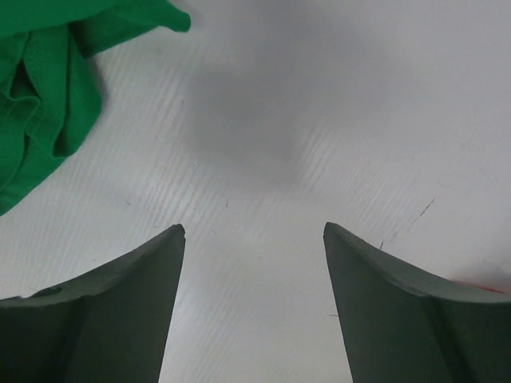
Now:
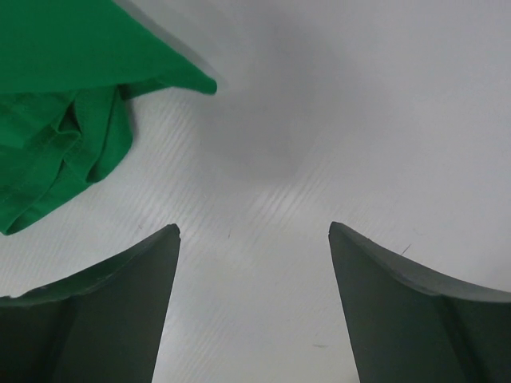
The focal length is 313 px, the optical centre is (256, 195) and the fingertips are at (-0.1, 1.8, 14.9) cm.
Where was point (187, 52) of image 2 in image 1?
out of view
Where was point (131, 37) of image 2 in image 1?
out of view
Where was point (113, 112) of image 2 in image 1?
[72, 70]
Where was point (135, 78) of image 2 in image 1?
[87, 12]
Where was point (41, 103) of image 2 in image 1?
out of view
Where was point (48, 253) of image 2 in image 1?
[34, 239]
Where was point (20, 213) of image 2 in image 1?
out of view
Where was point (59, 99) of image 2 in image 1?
[5, 58]
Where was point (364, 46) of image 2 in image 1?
out of view
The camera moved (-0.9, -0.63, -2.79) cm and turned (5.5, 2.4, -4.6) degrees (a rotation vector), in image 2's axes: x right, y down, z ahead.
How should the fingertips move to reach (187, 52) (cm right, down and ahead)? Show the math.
Same point in image 1: out of view, so can't triangulate
Estimated depth ≈ 19.1 cm
Right of the camera = (x - centre x) * depth / focal length = (187 - 256) * 19.1 / 313 = -4.2 cm
Down from the camera = (y - centre y) * depth / focal length = (52 - 195) * 19.1 / 313 = -8.7 cm
Offset = (right, down, depth) - fingertips = (-4.2, -8.7, 19.1) - (-0.1, 1.8, 14.9) = (-4.1, -10.5, 4.2) cm
If I closed now, would that point be between the fingertips? no
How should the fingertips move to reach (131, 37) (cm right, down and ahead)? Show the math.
Same point in image 1: out of view, so can't triangulate
Estimated depth ≈ 16.0 cm
Right of the camera ≈ -6.5 cm
Down from the camera ≈ -8.2 cm
Offset = (right, down, depth) - fingertips = (-6.5, -8.2, 16.0) - (-0.1, 1.8, 14.9) = (-6.4, -10.0, 1.1) cm
If I closed now, would that point be between the fingertips? no
